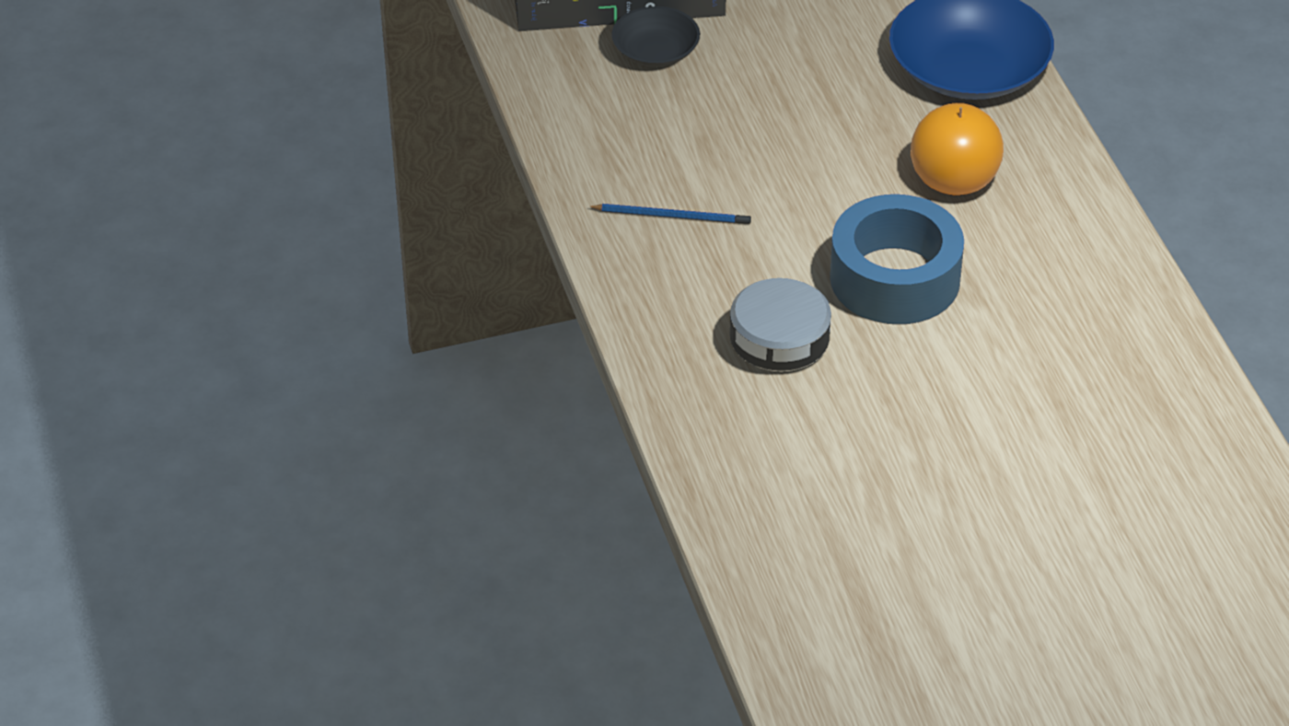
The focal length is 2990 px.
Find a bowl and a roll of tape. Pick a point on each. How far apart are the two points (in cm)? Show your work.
Bowl: pixel (656, 36), depth ≈ 281.5 cm
Roll of tape: pixel (890, 286), depth ≈ 251.9 cm
Offset across the image ≈ 31.2 cm
Depth offset = 281.5 - 251.9 = 29.6 cm
Straight-line distance = √(offset across the image² + depth offset²) = √(31.2² + 29.6²) = 43.0 cm
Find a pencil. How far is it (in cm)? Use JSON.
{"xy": [673, 213], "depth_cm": 264.0}
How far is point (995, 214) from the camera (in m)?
2.647
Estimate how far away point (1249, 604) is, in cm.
233.3
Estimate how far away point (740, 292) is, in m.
2.532
